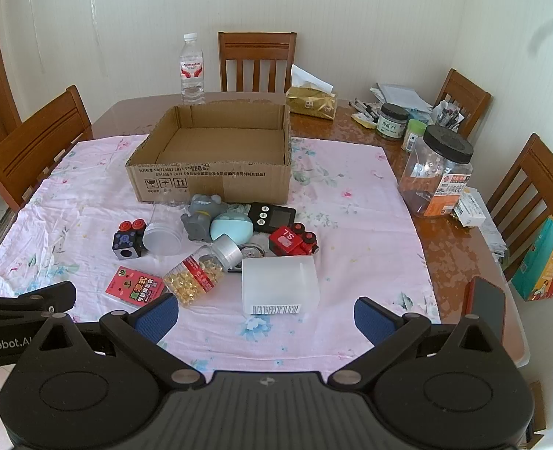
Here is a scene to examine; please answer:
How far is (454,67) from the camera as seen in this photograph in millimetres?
1137

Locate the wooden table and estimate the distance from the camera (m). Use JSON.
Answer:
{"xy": [449, 246], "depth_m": 0.394}

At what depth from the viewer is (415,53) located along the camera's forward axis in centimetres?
116.7

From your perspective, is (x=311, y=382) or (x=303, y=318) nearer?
(x=311, y=382)

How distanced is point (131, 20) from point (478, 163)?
1.933 m

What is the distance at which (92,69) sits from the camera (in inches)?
46.01

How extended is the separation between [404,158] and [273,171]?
368 millimetres

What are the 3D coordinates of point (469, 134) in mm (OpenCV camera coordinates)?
(963, -456, 1063)

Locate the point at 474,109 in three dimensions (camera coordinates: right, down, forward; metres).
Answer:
(0.969, -0.571, 0.985)

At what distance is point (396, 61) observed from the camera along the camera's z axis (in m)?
1.217

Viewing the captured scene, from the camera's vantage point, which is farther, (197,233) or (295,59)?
(295,59)

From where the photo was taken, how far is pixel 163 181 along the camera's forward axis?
1.264ft

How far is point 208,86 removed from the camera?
1.351 m

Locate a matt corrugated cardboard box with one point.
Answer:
(217, 158)

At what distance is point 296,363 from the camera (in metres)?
0.266

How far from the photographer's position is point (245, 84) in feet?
4.265

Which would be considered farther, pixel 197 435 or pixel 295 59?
pixel 295 59

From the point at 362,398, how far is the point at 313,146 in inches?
21.90

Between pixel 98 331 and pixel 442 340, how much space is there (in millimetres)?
120
